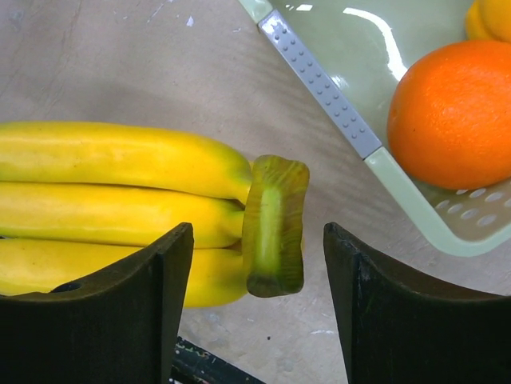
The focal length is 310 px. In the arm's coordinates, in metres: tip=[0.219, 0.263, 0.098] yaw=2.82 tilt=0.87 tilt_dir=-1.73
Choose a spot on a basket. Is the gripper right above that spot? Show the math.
Basket: at (364, 42)
Going straight down, the gripper lands at: (258, 229)
Gap right in the picture ≈ 0.059 m
Gap up in the picture ≈ 0.118 m
Picture right, in the arm's axes = (cos(yaw), sin(yaw)) = (cos(2.82), sin(2.82)) = (-0.949, 0.316)
Picture up, in the arm's axes = (-sin(yaw), cos(yaw)) = (-0.316, -0.949)
Move = gap right × picture right + gap up × picture up = 0.059 × (-0.949, 0.316) + 0.118 × (-0.316, -0.949) = (-0.093, -0.093) m
Goal = tip + move = (0.219, 0.263) + (-0.093, -0.093) = (0.126, 0.170) m
Distance to move = √((-0.093)² + (-0.093)²) = 0.132 m
Lined up (within 0.02 m)? 0.132 ≥ 0.02, so no
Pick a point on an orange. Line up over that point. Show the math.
Orange: at (449, 122)
Going straight down, the gripper lands at: (258, 229)
Gap right in the picture ≈ 0.090 m
Gap up in the picture ≈ 0.051 m
Picture right, in the arm's axes = (cos(yaw), sin(yaw)) = (cos(2.82), sin(2.82)) = (-0.949, 0.316)
Picture up, in the arm's axes = (-sin(yaw), cos(yaw)) = (-0.316, -0.949)
Move = gap right × picture right + gap up × picture up = 0.090 × (-0.949, 0.316) + 0.051 × (-0.316, -0.949) = (-0.102, -0.020) m
Goal = tip + move = (0.219, 0.263) + (-0.102, -0.020) = (0.117, 0.243) m
Distance to move = √((-0.102)² + (-0.020)²) = 0.104 m
Already lined up (within 0.02 m)? 0.104 ≥ 0.02, so no
